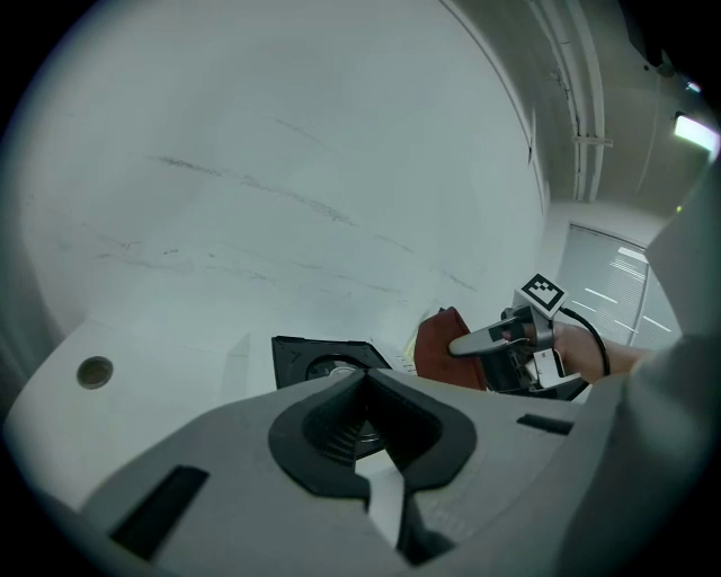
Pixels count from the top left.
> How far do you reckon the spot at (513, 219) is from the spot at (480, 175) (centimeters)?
47.6
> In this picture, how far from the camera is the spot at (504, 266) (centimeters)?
79.6
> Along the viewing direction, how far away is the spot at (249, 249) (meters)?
0.242
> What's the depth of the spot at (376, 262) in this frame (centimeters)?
37.0
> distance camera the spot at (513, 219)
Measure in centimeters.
70.0
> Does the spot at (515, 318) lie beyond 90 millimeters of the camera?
yes
